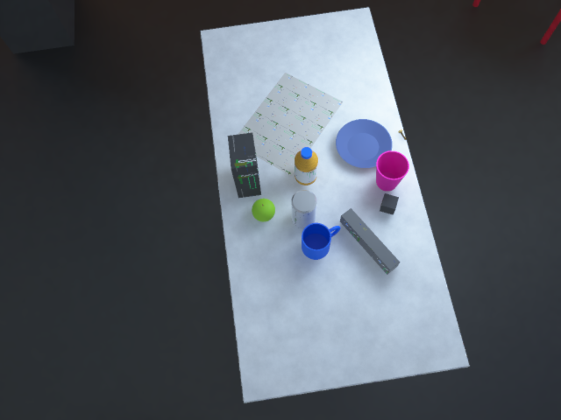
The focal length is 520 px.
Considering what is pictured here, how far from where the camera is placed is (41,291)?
2146 millimetres

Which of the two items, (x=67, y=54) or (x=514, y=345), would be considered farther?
(x=67, y=54)

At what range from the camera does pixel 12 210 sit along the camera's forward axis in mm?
2290

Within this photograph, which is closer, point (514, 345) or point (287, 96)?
point (287, 96)

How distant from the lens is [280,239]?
4.713ft

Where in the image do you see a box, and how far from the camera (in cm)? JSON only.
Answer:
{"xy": [244, 164], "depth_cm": 132.2}

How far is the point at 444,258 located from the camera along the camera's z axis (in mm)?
2150

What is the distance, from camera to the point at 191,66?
2.557 metres

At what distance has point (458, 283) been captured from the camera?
2.109 meters

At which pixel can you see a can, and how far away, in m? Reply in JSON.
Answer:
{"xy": [303, 208], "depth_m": 1.337}

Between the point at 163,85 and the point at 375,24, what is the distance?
43.12 inches

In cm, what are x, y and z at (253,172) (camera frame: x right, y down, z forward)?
(-6.9, -9.6, 135.5)

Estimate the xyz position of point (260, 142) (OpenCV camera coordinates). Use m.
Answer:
(-0.058, -0.201, 1.555)

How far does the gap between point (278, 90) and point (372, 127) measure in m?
0.314

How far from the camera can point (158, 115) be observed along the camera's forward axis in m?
2.457

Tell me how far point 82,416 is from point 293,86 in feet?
4.700

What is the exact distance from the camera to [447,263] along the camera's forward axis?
214.1cm

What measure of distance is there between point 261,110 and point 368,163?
36.5 centimetres

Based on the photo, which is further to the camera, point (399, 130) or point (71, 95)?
point (71, 95)

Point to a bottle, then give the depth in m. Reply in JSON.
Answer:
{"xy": [306, 166], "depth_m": 1.401}
